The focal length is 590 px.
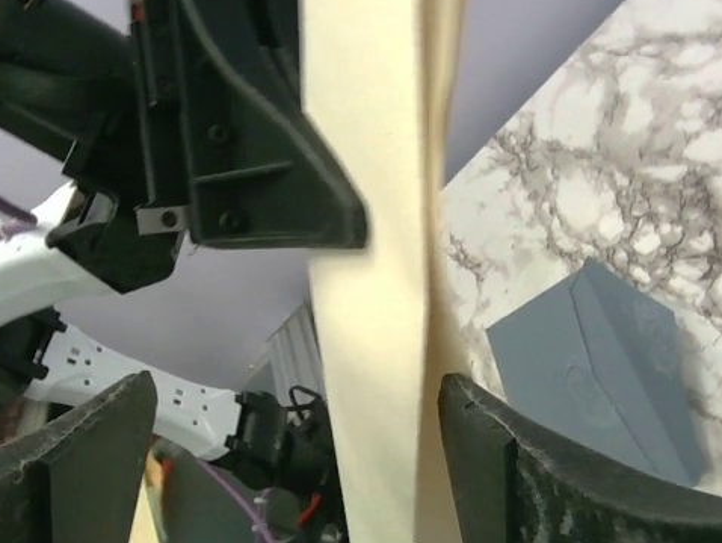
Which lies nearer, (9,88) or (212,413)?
(9,88)

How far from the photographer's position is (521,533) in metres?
0.09

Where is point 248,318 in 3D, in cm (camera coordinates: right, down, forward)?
(-17.4, 7.3, 90.3)

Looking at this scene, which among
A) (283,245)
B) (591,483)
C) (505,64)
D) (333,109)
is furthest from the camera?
(505,64)

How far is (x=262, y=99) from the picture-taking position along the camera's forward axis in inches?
6.83

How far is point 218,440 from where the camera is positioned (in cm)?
57.2

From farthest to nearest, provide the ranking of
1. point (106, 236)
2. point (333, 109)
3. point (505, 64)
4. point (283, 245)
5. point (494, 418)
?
point (505, 64)
point (106, 236)
point (283, 245)
point (333, 109)
point (494, 418)

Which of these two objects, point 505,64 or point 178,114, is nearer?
point 178,114

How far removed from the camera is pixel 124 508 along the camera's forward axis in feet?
0.39

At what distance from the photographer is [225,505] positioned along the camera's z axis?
78.1 centimetres

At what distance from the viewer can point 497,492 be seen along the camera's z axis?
0.10 m

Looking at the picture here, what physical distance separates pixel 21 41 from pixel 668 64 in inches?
23.43

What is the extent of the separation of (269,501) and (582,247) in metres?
0.47

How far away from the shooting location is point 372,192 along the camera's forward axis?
147mm

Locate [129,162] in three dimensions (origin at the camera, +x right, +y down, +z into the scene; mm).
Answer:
(-120, -57, 303)

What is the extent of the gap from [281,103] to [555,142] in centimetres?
57.2

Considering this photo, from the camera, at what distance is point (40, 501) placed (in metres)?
0.08

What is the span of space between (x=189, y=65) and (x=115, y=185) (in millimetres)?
128

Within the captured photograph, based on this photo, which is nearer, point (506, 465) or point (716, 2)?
point (506, 465)

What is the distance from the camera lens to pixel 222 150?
0.670 feet

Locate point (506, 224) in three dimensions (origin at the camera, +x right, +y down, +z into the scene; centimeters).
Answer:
(16.1, -5.1, 67.4)

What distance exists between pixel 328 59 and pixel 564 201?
0.52 meters

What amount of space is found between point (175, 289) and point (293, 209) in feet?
2.35
